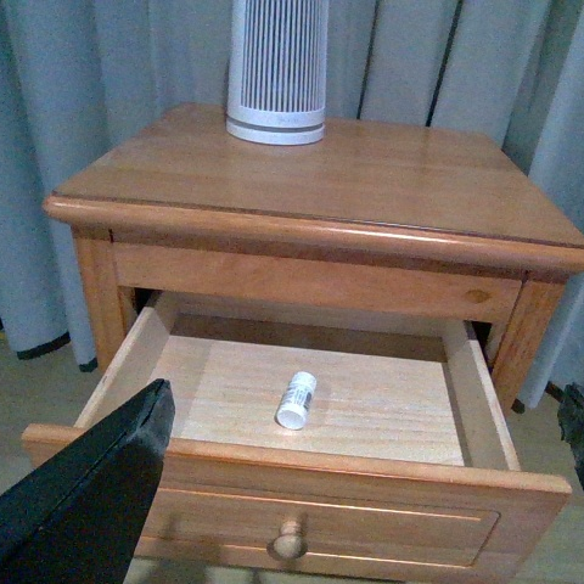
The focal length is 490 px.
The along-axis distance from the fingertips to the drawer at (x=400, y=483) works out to 0.142 m.
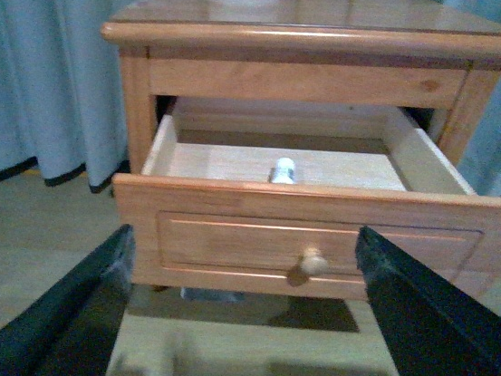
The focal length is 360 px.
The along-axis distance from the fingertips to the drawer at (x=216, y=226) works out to 0.198 m.
